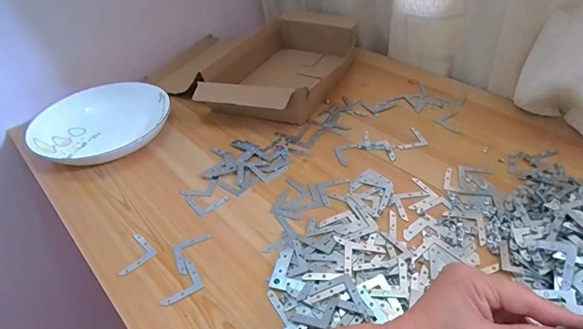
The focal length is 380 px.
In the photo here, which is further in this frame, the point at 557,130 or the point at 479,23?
the point at 479,23

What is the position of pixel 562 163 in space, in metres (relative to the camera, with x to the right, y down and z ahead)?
(0.350, -0.001, 0.478)

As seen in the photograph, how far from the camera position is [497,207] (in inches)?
16.78

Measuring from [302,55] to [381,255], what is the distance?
54.9 centimetres

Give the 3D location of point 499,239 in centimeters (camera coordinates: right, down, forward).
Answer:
(21.9, 7.9, 39.1)

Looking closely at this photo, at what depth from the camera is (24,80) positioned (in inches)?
24.73

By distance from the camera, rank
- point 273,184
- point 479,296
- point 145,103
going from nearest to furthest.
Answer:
point 479,296
point 273,184
point 145,103

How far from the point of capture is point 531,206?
1.368 ft

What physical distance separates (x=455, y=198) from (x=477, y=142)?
4.97 inches

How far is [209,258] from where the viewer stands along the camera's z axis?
40.6 cm

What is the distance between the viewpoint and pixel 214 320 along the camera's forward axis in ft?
1.157

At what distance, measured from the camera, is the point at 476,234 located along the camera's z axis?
40.0 centimetres

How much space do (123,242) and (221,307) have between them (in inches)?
5.99

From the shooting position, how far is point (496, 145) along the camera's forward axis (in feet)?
1.699

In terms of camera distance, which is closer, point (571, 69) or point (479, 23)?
point (571, 69)

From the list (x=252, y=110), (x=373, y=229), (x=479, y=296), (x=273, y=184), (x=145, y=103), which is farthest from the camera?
(x=145, y=103)

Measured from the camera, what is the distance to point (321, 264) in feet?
1.263

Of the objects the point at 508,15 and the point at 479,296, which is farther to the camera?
the point at 508,15

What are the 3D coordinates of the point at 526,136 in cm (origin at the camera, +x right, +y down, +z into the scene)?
(33.6, -4.0, 53.0)

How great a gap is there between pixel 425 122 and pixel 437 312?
0.394 meters

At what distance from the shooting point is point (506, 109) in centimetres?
58.6

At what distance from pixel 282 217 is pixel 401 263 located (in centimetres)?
14.5

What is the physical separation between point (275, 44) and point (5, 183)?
601 millimetres
